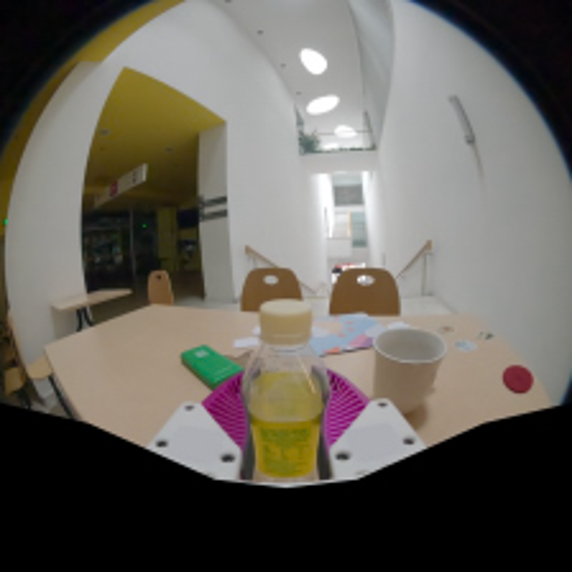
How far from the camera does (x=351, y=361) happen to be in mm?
413

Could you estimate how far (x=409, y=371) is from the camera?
21.8 cm

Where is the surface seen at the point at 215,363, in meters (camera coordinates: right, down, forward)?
(-0.127, 0.142, 0.373)

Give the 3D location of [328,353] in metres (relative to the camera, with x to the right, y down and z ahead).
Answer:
(0.088, 0.144, 0.451)

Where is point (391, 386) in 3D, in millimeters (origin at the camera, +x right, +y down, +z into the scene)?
(123, 118, 220)

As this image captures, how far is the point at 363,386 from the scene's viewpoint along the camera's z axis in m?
0.32

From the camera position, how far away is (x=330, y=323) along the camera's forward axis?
24.44 inches

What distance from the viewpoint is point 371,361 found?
0.40 meters

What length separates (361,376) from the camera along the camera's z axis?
13.89 inches

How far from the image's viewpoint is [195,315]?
28.86 inches

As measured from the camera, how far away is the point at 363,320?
2.039ft

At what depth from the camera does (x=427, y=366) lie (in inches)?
8.43
